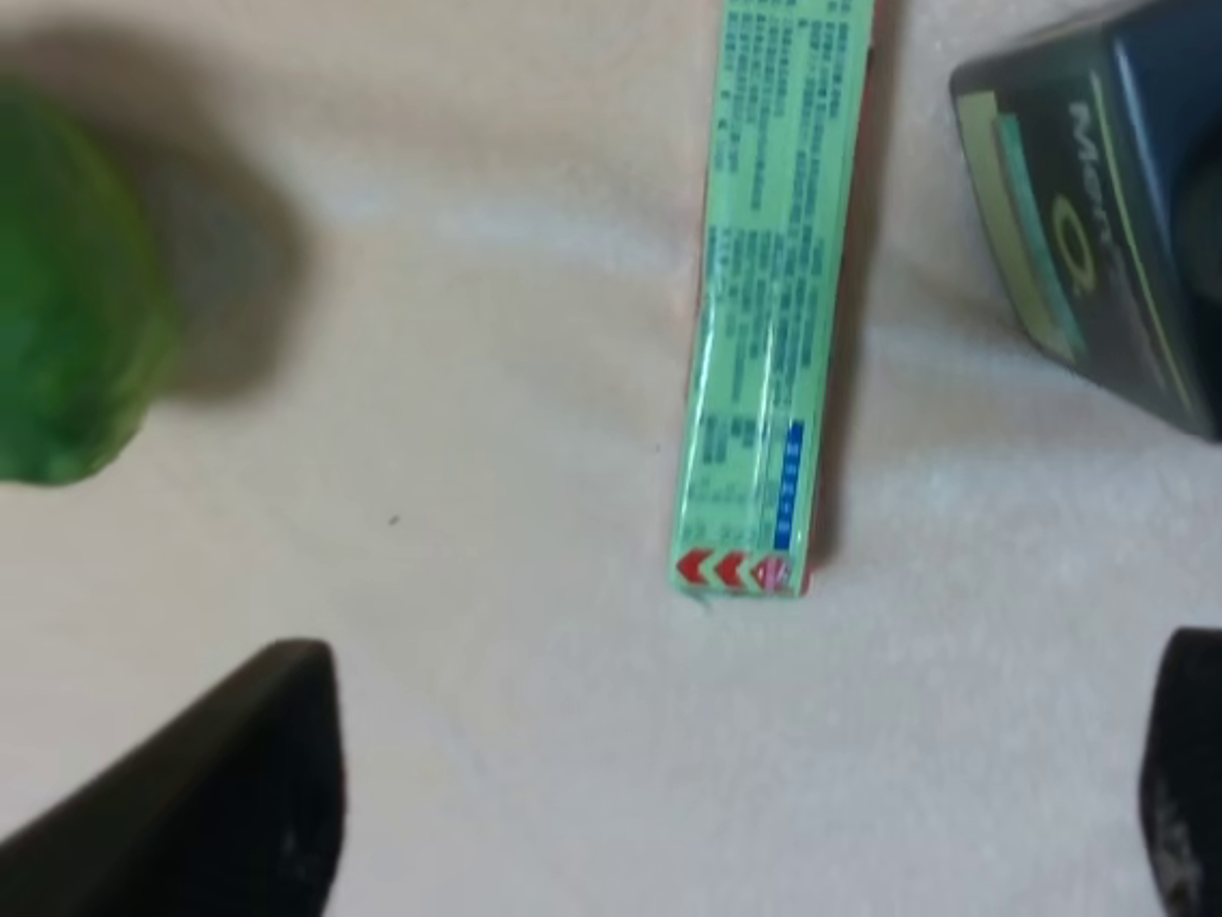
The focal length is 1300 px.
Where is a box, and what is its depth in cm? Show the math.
Pixel: (769, 270)
Edge pixels: (701, 268), (838, 281)
Apparent span = sqrt((838 - 701)^2 + (281 - 268)^2) = 138 px
True span ≈ 2.7 cm
Distance = focal length * true span / apparent span = 1300 * 2.7 / 138 = 25.4 cm
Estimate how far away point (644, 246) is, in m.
0.27
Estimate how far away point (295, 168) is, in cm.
26.6
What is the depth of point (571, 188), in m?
0.27
